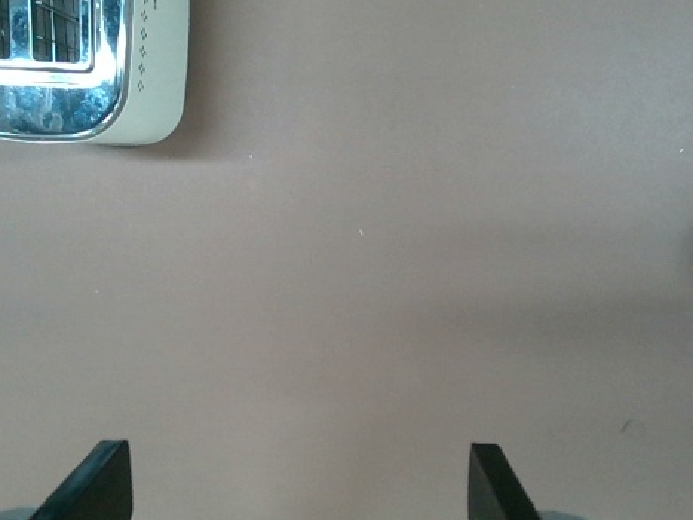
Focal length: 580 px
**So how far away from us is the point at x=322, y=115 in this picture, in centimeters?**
59.0

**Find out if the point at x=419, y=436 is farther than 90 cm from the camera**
no

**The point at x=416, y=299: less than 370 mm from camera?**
no

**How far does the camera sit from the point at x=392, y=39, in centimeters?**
57.7

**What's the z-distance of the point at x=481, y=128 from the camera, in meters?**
0.591

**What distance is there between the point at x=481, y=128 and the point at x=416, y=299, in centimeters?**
19.0

